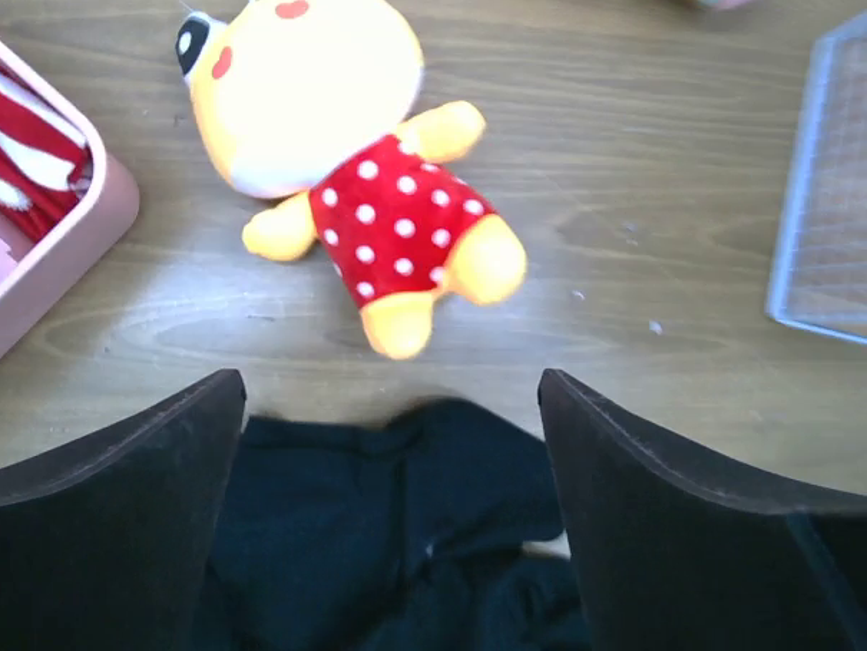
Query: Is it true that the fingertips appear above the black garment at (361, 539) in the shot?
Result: Yes.
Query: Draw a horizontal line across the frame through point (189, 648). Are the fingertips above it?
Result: Yes.
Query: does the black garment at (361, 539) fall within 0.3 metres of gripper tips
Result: Yes.
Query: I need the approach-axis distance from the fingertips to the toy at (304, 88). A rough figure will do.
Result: 0.15 metres.
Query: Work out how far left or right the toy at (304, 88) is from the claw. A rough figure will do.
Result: 0.04 metres left.
